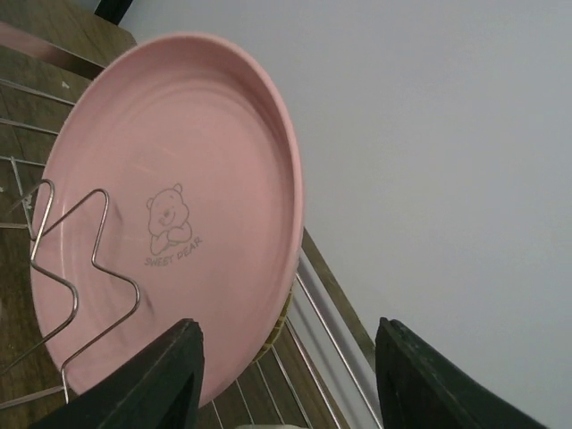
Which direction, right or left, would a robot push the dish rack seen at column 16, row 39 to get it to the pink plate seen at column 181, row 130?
Right.
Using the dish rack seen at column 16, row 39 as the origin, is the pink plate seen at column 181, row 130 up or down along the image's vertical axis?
Down.
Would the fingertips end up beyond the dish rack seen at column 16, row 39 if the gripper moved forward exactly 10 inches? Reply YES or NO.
YES.
